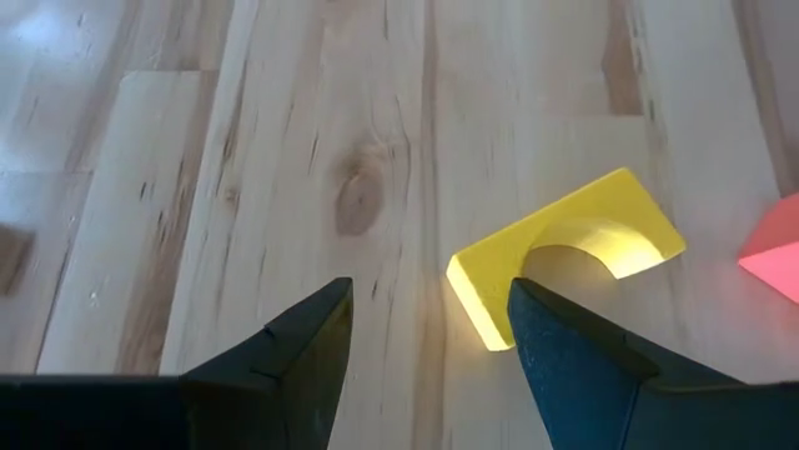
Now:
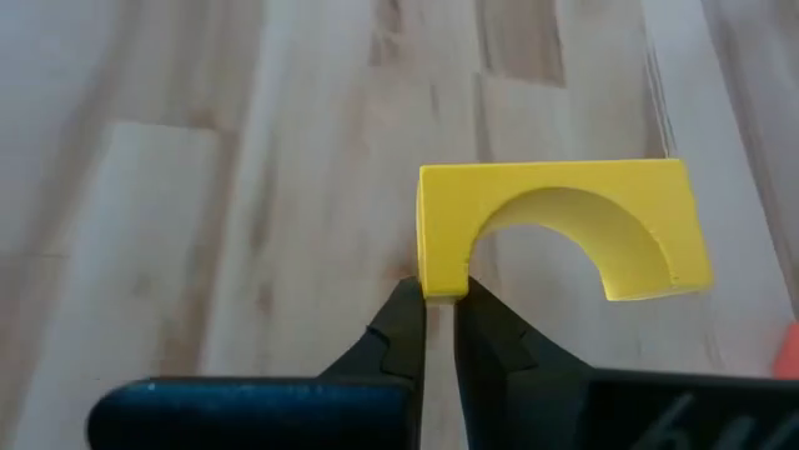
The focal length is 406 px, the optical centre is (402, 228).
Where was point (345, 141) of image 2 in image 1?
[303, 68]
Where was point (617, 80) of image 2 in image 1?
out of view
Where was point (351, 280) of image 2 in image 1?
[302, 181]
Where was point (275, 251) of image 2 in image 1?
[241, 161]
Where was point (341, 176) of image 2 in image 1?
[298, 98]
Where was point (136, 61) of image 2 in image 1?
[141, 24]
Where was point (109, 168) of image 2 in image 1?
[121, 107]
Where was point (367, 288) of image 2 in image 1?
[316, 187]
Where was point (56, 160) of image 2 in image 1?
[86, 104]
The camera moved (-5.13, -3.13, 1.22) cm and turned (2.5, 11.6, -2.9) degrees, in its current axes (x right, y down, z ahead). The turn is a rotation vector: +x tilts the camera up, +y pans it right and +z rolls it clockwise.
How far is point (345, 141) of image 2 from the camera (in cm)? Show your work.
Same point in image 1: (303, 68)
Lens distortion: small
Corrected for the turn = (303, 68) rotated by (-2.5, -11.6, 2.9) degrees = (221, 70)
Parallax in x = 221 − 345 = -124 px
Pixels from centre = 221 − 402 = -181 px
Depth = (focal length × move right − pixels from centre × move ahead) / parallax = (406 × (-5.13) − (-181) × 1.22) / (-124) = (-2082.78 − (-220.82)) / (-124) = -1861.96 / (-124) = 15.0 cm
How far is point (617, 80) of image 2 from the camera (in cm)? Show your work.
Same point in image 1: out of view, so can't triangulate
Depth ≈ 18.4 cm
